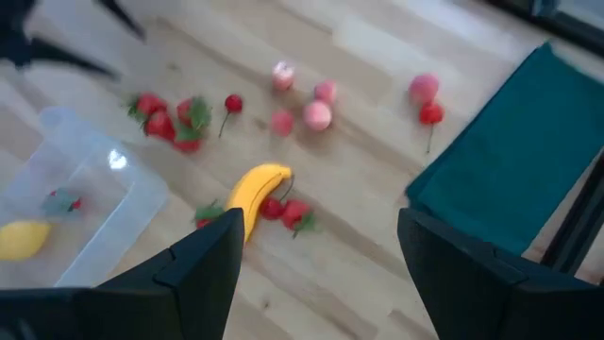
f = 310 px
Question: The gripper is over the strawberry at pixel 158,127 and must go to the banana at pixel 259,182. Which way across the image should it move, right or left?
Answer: right

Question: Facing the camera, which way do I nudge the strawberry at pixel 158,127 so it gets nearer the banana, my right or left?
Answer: left

